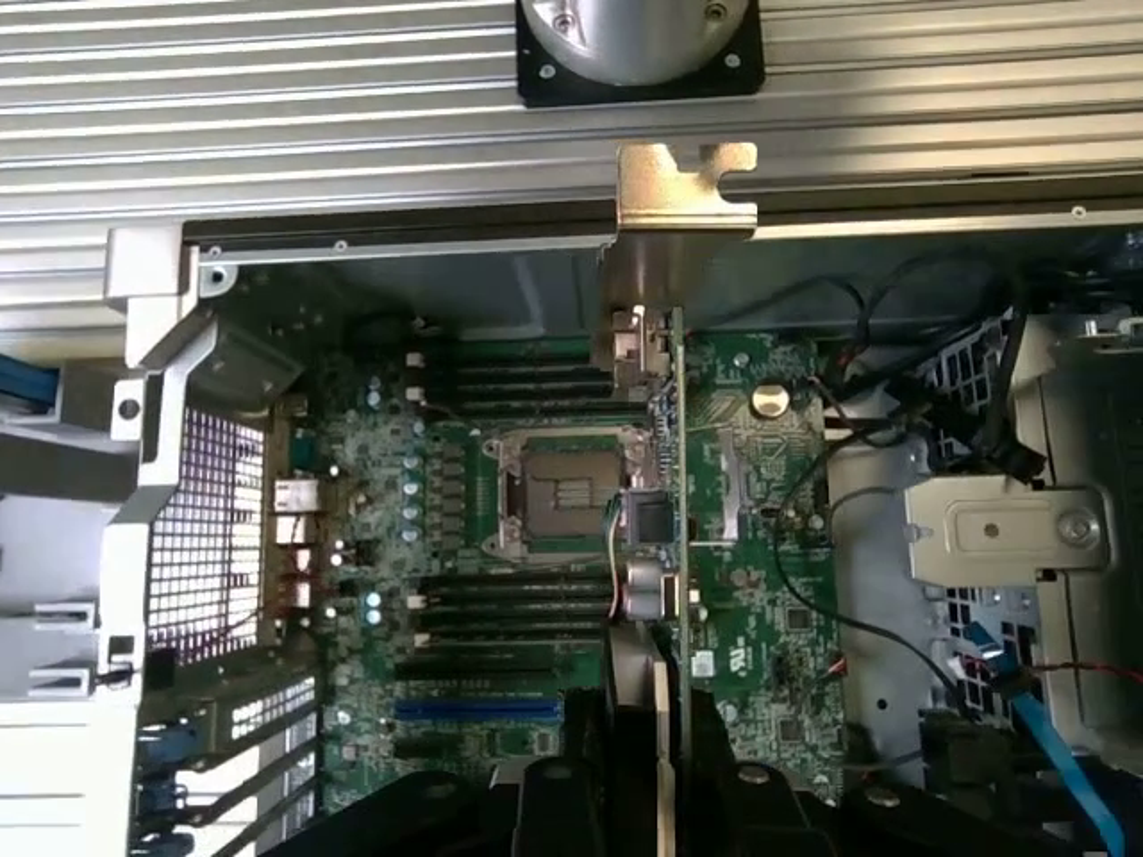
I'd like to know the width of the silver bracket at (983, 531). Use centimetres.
4.6 cm
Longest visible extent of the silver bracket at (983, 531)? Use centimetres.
8.5 cm
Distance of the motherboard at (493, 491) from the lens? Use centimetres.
40.4 cm
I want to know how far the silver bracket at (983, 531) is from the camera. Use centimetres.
30.4 cm
